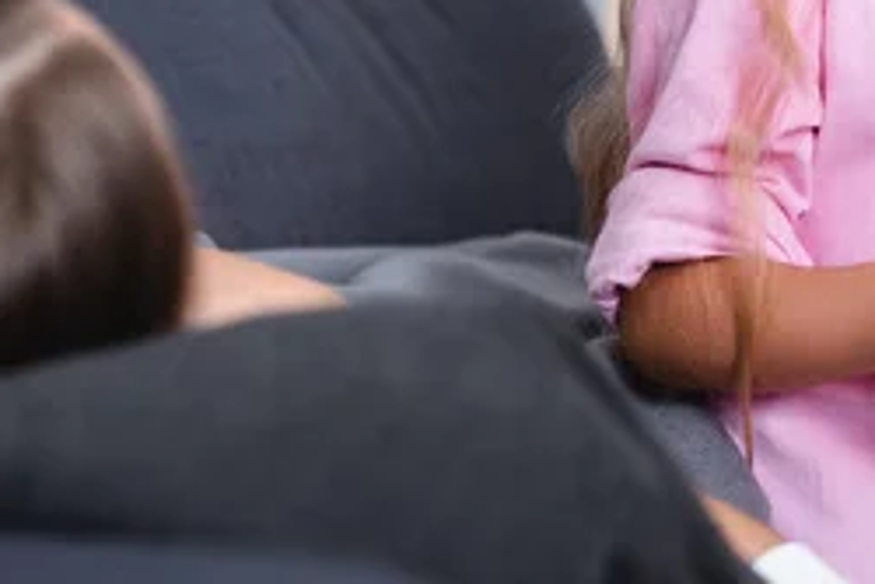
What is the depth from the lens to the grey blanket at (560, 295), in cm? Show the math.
Opposite edges: (258, 250), (768, 516)
Real span across the line of sight ~ 24.4 cm
Span in pixels = sqrt((768 - 258)**2 + (516 - 250)**2) = 575 px
Focal length ~ 4730 px
Distance from the camera = focal length * real span / span in pixels = 4730 * 24.4 / 575 = 200.7 cm
